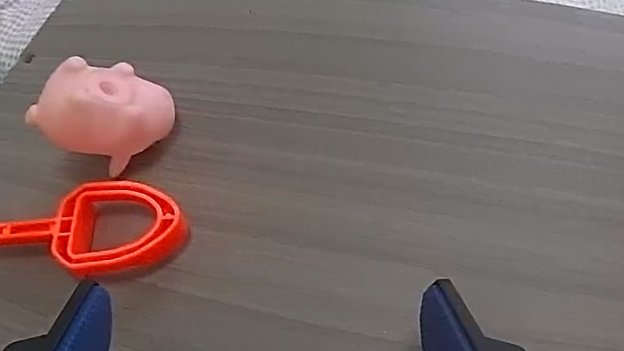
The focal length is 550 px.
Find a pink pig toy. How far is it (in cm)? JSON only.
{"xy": [111, 112], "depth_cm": 18.0}
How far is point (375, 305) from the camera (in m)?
0.153
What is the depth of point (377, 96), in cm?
19.6
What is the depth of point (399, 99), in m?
0.193
